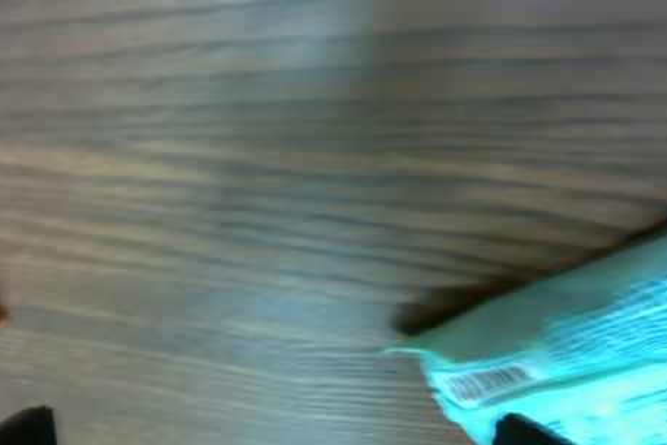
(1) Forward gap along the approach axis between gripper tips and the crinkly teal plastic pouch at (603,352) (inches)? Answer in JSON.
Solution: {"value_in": 1.6}
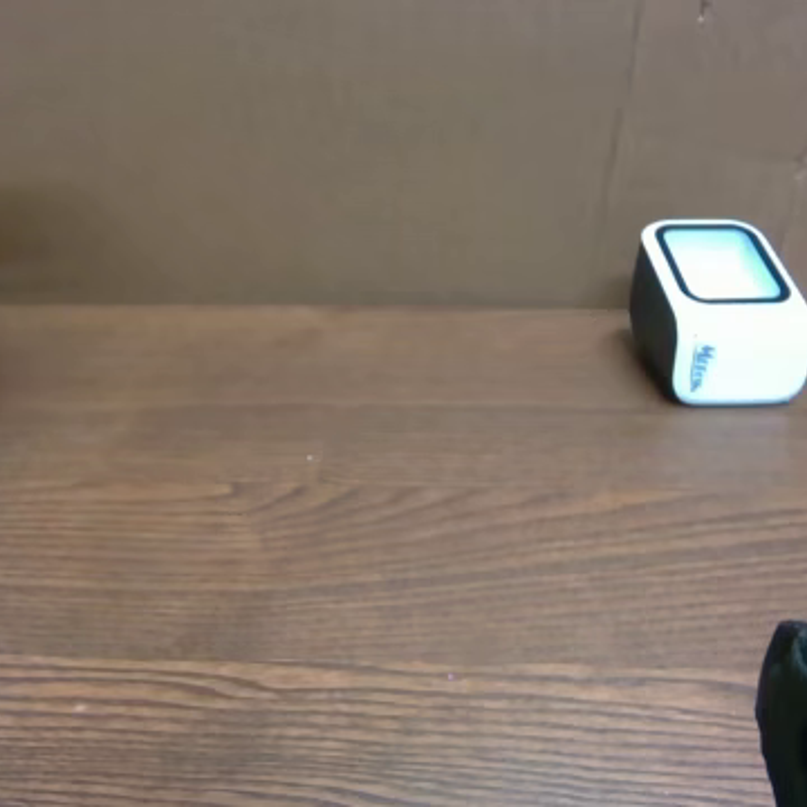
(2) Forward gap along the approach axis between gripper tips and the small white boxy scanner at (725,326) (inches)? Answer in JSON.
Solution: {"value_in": 14.1}
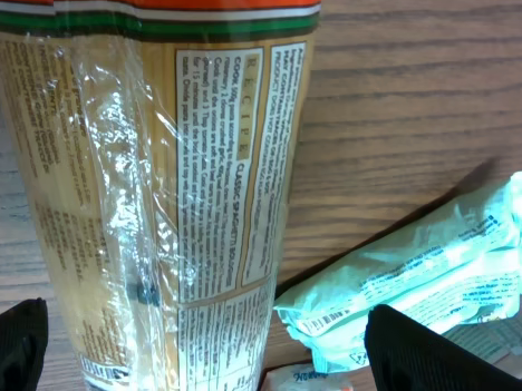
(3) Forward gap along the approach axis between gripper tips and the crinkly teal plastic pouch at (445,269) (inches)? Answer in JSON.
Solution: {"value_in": 2.6}
